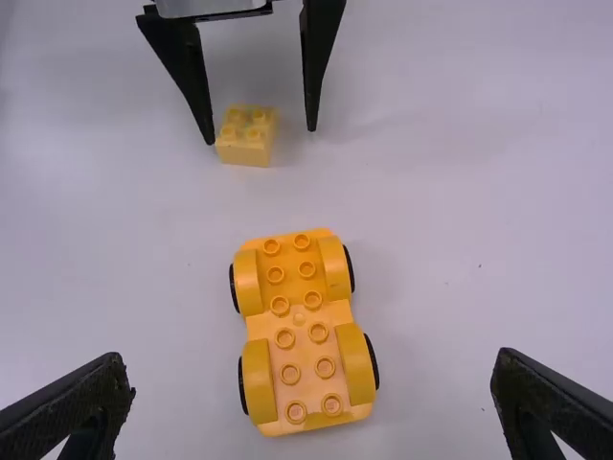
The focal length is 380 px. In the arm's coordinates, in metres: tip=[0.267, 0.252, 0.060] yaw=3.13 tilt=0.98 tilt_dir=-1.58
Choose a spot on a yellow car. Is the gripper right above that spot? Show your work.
Yellow car: pixel (307, 363)
Spot straight below the gripper: (313, 403)
Gap right in the image ~ -0.002 m
Gap up in the image ~ 0.016 m
Image right, in the arm's axes = (cos(yaw), sin(yaw)) = (cos(3.13), sin(3.13)) = (-1.000, 0.012)
Image up, in the arm's axes = (-sin(yaw), cos(yaw)) = (-0.012, -1.000)
Move = gap right * image right + gap up * image up = -0.002 * (-1.000, 0.012) + 0.016 * (-0.012, -1.000) = (0.002, -0.016) m
Goal = tip + move = (0.267, 0.252) + (0.002, -0.016) = (0.269, 0.236) m
Length of the move = sqrt(0.002**2 + (-0.016)**2) = 0.016 m
Lined up (within 0.02 m)? 0.016 < 0.02, so yes
